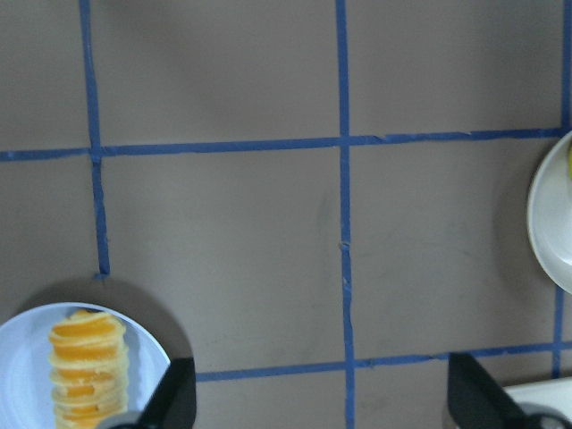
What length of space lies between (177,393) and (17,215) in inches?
14.62

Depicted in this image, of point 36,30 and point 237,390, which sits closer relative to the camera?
point 36,30

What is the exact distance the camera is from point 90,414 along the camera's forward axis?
15.01 inches

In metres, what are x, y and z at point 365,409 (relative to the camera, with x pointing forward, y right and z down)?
(0.452, 0.082, 0.217)

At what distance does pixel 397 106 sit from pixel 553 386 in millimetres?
363

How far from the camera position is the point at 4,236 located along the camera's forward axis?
400 mm

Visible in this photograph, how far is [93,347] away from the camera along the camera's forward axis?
37.7 centimetres

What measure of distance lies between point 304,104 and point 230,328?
0.241 meters

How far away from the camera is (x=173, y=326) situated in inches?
16.70

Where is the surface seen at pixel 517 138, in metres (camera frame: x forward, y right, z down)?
(0.433, 0.237, -0.076)

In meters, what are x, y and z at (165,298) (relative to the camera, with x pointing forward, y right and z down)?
(0.420, -0.128, 0.088)

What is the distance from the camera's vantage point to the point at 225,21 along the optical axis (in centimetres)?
39.5

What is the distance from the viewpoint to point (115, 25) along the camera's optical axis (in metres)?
0.387

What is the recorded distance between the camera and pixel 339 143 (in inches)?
16.42

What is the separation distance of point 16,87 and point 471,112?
44.5 centimetres

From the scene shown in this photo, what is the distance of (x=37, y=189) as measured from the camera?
39.8 centimetres

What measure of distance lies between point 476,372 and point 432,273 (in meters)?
0.333

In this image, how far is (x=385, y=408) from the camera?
1.488 feet

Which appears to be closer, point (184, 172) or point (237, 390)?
point (184, 172)

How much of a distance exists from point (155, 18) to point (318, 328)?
1.139ft
